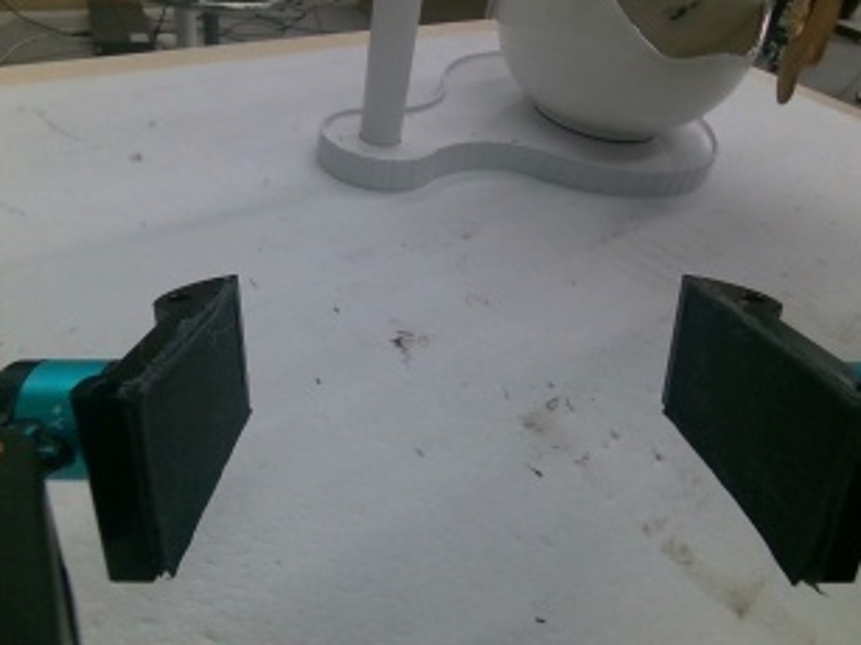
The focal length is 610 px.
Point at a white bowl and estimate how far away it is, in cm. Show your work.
Position in the image: (615, 91)
Edges: (500, 40), (738, 80)
Apparent size = √((738 - 500)² + (80 - 40)²) = 241 px
Physical size ≈ 12.1 cm
Distance = focal length × physical size / apparent size = 610 × 12.1 / 241 = 30.6 cm
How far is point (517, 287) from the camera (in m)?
0.242
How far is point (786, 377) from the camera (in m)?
0.079
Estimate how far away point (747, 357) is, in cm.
8.7
